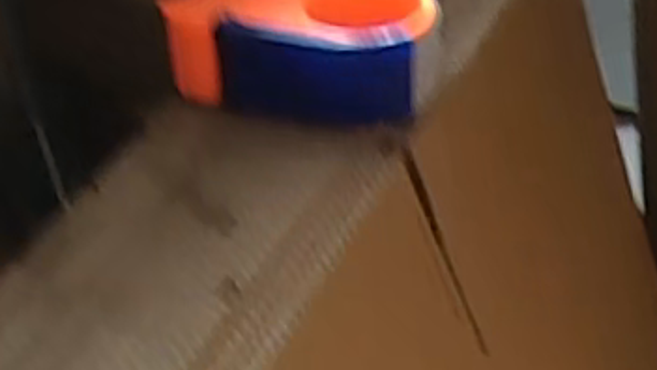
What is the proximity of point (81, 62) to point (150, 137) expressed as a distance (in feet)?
1.641

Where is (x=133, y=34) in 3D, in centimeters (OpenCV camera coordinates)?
(-18.9, -14.7, 102.9)

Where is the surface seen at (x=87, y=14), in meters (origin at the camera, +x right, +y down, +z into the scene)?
(-0.230, -0.163, 1.010)

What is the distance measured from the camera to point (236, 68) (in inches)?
23.44

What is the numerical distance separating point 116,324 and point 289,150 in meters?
0.150

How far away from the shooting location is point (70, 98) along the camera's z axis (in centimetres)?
110.9

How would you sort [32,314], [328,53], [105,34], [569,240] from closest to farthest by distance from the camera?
[32,314], [328,53], [569,240], [105,34]

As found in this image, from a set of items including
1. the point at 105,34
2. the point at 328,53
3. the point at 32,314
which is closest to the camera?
the point at 32,314

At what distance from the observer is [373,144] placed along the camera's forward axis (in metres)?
0.585

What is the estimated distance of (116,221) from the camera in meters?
0.545

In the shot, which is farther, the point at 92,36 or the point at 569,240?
the point at 92,36

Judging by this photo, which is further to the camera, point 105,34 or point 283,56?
point 105,34

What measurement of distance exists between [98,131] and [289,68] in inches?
24.04

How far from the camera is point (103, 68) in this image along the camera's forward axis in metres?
1.062

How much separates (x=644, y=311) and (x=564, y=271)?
4.45 inches

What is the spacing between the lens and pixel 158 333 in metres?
0.491

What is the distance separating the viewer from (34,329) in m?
0.498

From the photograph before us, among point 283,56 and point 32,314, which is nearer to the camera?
point 32,314

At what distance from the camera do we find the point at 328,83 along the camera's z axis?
59.9 centimetres

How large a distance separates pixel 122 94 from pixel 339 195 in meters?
0.570

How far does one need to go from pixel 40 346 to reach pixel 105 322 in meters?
0.031

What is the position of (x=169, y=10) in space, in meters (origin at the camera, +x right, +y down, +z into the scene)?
(-0.088, -0.097, 0.585)

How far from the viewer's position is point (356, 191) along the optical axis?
574mm
